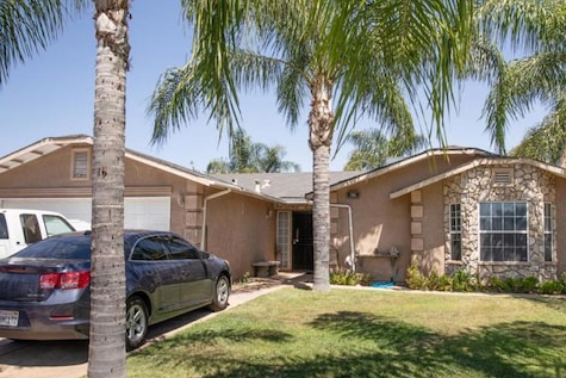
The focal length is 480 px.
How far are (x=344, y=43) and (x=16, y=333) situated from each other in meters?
5.52

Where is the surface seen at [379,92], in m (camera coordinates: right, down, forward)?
(0.85, -0.85, 4.24)

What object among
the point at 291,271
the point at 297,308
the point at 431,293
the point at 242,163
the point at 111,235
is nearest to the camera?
the point at 111,235

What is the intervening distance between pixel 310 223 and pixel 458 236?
729 centimetres

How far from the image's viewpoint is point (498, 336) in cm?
768

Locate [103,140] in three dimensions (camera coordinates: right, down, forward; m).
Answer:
(-1.90, -0.51, 5.02)

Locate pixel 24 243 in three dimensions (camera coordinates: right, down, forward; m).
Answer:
(-5.02, 1.07, 9.14)

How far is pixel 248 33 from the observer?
464cm

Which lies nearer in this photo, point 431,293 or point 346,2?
point 346,2

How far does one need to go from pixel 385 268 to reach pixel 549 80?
7259 mm

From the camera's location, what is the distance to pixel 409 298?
1211 centimetres

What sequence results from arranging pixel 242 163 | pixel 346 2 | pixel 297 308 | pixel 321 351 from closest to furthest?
pixel 346 2, pixel 321 351, pixel 297 308, pixel 242 163

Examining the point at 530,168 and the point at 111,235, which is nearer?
the point at 111,235

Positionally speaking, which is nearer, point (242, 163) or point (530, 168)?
point (530, 168)

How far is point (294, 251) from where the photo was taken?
67.9 feet

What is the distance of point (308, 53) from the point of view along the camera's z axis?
13.7 meters

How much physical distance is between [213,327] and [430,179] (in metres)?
8.96

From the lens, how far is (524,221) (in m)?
14.1

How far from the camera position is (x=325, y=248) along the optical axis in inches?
526

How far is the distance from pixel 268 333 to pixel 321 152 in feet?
22.2

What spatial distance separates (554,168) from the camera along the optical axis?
45.5 feet

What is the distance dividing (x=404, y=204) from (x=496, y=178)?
2.89 m

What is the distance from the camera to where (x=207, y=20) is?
429 centimetres
